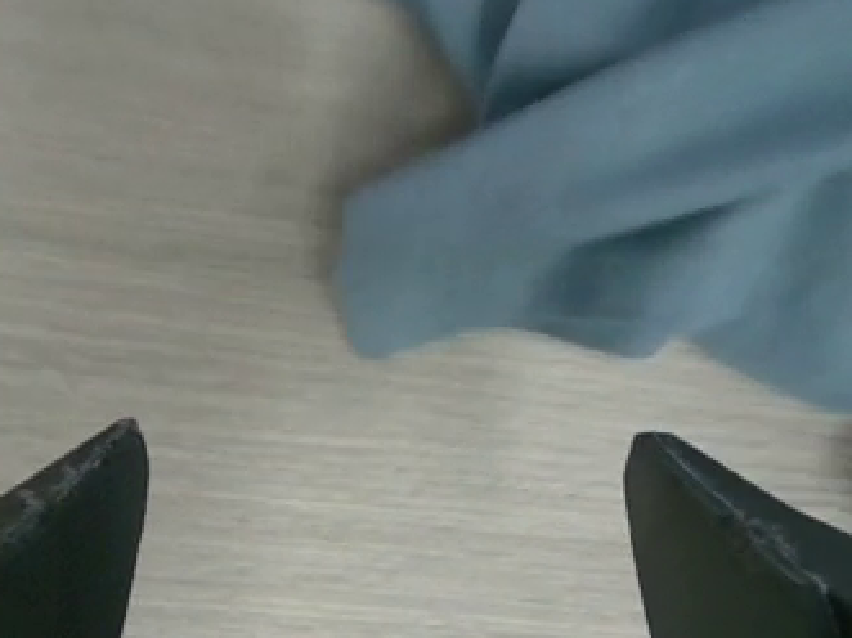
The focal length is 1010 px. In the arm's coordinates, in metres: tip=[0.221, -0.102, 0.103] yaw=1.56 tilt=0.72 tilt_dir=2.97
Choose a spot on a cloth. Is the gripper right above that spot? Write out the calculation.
Cloth: pixel (835, 16)
Going straight down, the gripper lands at: (340, 343)
Gap right in the picture ~ 0.089 m
Gap up in the picture ~ 0.071 m
Picture right, in the arm's axes = (cos(yaw), sin(yaw)) = (cos(1.56), sin(1.56)) = (0.011, 1.000)
Picture up, in the arm's axes = (-sin(yaw), cos(yaw)) = (-1.000, 0.011)
Move = gap right * picture right + gap up * picture up = 0.089 * (0.011, 1.000) + 0.071 * (-1.000, 0.011) = (-0.070, 0.090) m
New position = tip + move = (0.221, -0.102) + (-0.070, 0.090) = (0.151, -0.012) m
Length of the move = sqrt((-0.070)**2 + 0.090**2) = 0.114 m
Lined up (within 0.02 m)? 0.114 >= 0.02, so no
